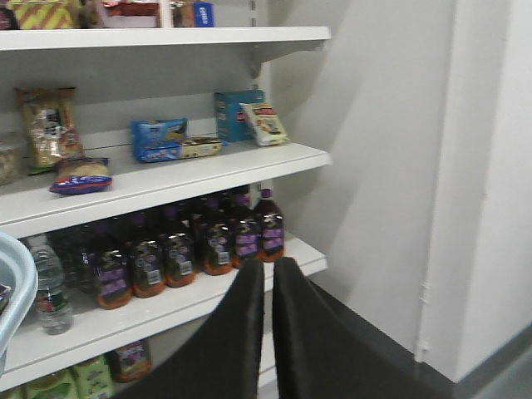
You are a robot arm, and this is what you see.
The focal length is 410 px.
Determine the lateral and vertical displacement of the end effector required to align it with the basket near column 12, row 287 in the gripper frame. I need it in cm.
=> left by 18.9 cm / down by 10.8 cm
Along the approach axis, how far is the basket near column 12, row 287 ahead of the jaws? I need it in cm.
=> about 16.1 cm
